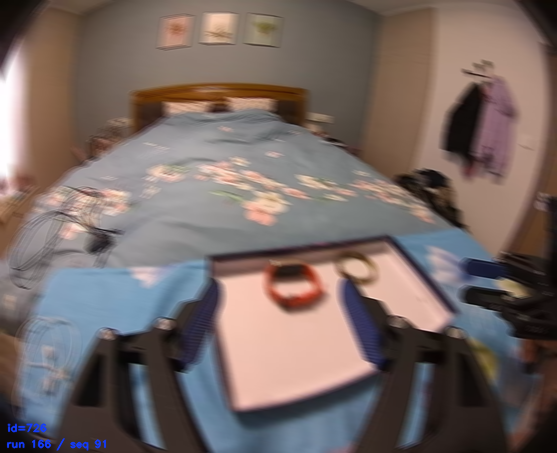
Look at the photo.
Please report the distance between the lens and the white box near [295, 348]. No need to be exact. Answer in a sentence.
Measured from the camera, the white box near [295, 348] is 196 mm away.
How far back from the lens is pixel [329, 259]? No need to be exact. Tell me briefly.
Measured from the camera, pixel [329, 259] is 310 mm away.
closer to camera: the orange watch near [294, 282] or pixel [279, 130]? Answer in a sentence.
Comparing the orange watch near [294, 282] with pixel [279, 130], the nearer to the camera is the orange watch near [294, 282].
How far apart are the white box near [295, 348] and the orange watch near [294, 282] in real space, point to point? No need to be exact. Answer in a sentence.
The orange watch near [294, 282] lies at a distance from the white box near [295, 348] of about 93 mm.
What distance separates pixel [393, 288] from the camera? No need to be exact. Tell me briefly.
The range from the camera to pixel [393, 288] is 276 mm.
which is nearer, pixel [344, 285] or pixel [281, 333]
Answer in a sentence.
When pixel [344, 285] and pixel [281, 333] are compared by distance to the camera, the closer is pixel [344, 285].
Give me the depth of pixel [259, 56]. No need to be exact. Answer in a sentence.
From the viewpoint of this photo, pixel [259, 56] is 1657 mm away.
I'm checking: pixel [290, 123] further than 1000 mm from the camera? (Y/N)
Y
